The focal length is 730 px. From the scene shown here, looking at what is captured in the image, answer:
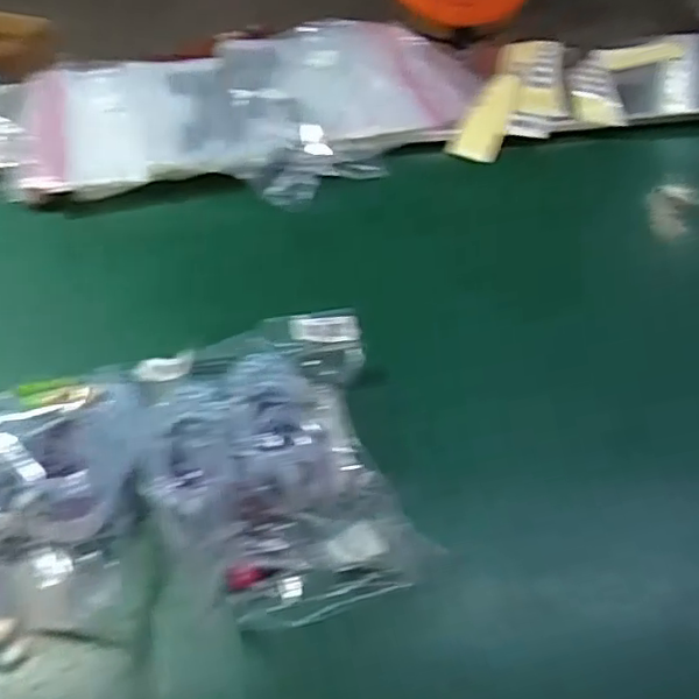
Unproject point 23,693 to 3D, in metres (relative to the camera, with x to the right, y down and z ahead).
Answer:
(-0.225, 0.238, 0.507)

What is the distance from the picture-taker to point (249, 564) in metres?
0.534

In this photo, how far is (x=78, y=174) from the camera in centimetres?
88.3

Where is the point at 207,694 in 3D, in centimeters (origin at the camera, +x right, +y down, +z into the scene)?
(-9.8, 24.0, 50.8)

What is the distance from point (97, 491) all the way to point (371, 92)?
0.665m

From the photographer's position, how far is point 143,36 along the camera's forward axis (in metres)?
2.643

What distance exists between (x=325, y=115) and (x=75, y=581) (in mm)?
665

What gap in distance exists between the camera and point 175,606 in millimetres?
523

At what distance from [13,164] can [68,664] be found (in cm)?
65.9

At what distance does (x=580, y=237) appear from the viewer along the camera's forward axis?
2.400 feet

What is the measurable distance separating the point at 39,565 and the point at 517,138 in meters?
0.753

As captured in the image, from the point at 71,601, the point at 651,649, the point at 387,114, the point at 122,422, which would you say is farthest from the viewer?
the point at 387,114

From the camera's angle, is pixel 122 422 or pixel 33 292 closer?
pixel 122 422

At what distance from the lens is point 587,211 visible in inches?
29.27

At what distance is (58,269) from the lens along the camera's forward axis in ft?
3.025

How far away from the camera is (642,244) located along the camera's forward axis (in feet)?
2.131

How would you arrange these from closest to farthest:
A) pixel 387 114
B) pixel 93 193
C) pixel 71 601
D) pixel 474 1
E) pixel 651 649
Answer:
pixel 71 601 < pixel 651 649 < pixel 93 193 < pixel 387 114 < pixel 474 1

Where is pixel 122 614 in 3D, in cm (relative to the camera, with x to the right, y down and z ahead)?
(-16.3, 19.1, 52.7)

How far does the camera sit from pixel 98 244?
917mm

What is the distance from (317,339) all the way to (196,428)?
0.475 ft

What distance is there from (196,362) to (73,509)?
157 millimetres

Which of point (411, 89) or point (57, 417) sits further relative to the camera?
point (411, 89)
